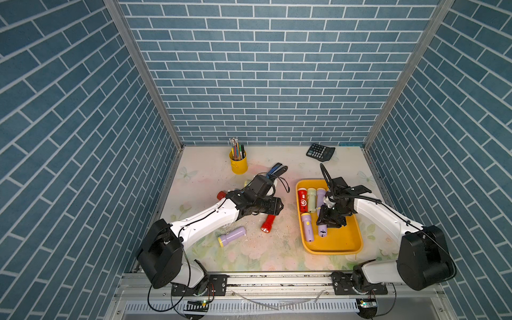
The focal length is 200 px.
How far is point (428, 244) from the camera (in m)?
0.469
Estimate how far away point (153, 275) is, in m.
0.420
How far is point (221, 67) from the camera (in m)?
0.903
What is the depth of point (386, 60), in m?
0.891
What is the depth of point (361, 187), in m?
0.646
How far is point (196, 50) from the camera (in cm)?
85.2
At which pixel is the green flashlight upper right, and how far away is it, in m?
(312, 192), 0.982 m
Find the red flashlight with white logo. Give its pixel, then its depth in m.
(302, 193), 0.987 m
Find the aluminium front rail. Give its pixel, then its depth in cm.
(248, 296), 73.4 cm
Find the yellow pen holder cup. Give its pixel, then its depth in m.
(240, 167), 1.053 m
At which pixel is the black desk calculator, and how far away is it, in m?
(322, 153), 1.175 m
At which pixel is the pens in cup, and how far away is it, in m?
(238, 152), 1.053 m
